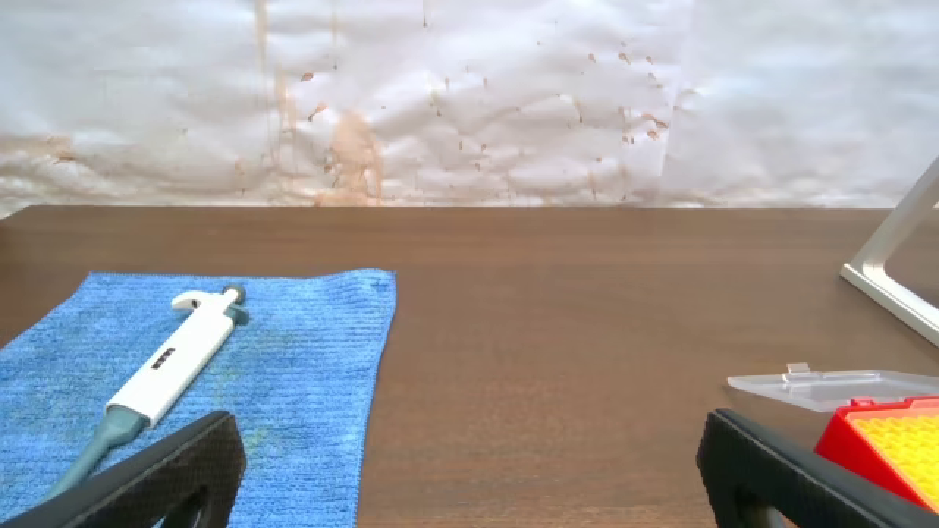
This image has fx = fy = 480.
Lining my fingers up with the cloth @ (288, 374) takes a sideways move of 14 cm left.
The forward distance from the fingertips along the tool axis to the cloth is 20 cm.
